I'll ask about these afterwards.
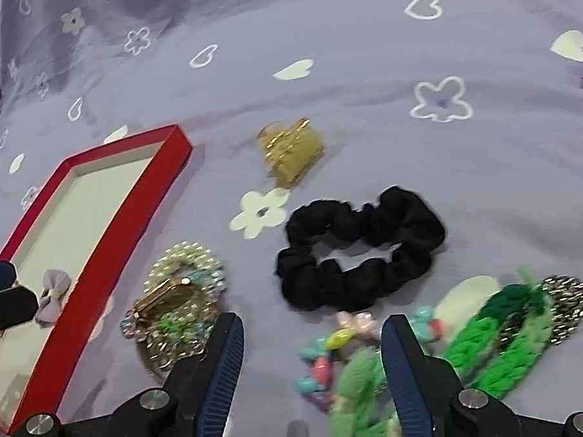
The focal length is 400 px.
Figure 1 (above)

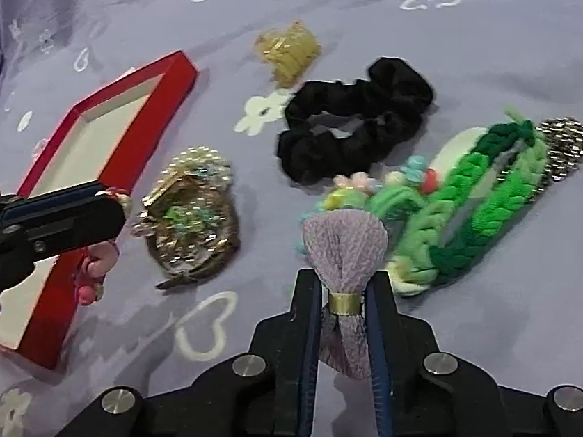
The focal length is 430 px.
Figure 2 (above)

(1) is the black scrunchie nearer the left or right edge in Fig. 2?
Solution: Right.
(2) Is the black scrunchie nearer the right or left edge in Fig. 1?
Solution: Right.
